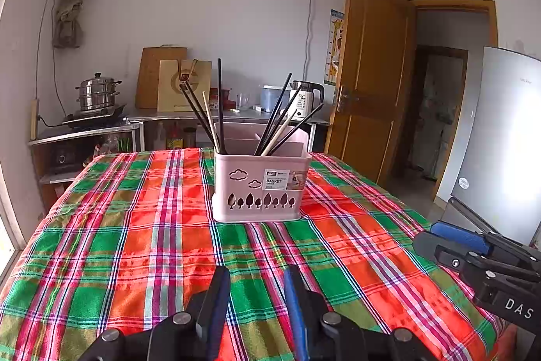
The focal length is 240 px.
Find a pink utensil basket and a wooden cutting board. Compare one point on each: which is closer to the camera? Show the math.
Pink utensil basket: at (254, 188), depth ≈ 36.4 cm
Wooden cutting board: at (152, 54), depth ≈ 124.2 cm
Comparison: 36.4 < 124.2
Answer: pink utensil basket
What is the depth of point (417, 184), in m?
2.920
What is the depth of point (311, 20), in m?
1.400
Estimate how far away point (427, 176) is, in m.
3.265
